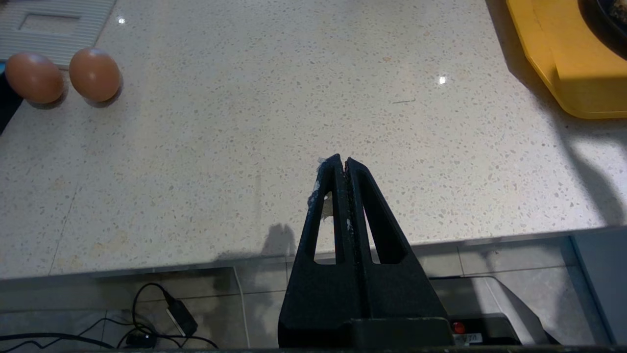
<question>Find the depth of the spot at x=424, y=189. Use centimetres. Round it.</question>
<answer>31</answer>
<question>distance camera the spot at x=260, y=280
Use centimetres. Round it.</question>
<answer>110</answer>
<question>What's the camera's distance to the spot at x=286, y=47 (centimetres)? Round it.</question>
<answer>38</answer>
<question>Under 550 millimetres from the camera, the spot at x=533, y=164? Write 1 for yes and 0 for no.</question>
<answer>1</answer>
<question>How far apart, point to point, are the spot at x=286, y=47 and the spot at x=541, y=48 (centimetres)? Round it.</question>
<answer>28</answer>
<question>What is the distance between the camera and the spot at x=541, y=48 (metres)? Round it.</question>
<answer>0.34</answer>
